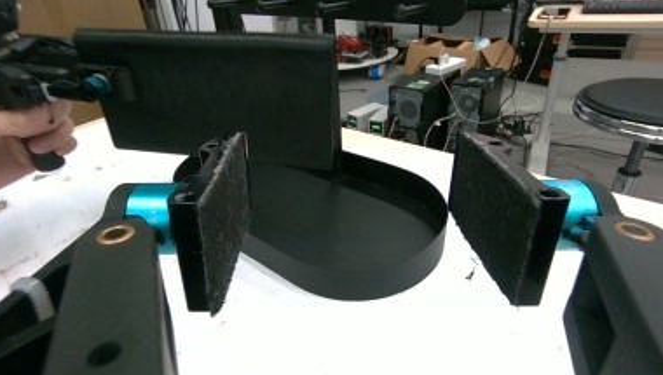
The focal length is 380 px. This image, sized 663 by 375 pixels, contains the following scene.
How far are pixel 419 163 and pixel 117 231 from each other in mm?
434

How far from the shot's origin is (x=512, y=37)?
259.1cm

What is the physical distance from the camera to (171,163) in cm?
48.7

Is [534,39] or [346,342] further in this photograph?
[534,39]

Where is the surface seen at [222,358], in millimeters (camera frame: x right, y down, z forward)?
(-70, 109, 241)

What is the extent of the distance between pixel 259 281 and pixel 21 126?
0.694 ft

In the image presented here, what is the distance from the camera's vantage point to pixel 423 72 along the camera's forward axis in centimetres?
174.2

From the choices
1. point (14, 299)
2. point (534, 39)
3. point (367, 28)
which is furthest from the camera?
point (367, 28)

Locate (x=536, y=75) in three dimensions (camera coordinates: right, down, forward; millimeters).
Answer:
(1362, -744, 2535)

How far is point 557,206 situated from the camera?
0.07 meters

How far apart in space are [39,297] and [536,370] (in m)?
0.25

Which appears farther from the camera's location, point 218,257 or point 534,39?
point 534,39

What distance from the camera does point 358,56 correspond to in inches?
114.47

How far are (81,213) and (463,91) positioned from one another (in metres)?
1.56

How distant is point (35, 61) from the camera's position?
0.28 metres

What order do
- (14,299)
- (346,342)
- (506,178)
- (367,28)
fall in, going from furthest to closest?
(367,28)
(346,342)
(506,178)
(14,299)

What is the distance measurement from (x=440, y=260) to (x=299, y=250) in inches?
4.56

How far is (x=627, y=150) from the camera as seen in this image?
67.95 inches

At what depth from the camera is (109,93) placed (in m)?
0.27

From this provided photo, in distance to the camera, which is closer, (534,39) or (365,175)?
(365,175)

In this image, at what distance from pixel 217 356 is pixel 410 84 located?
1.53 metres

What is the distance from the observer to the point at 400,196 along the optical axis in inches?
14.93

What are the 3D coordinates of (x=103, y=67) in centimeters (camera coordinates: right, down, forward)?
(-16.3, -8.6, 26.4)
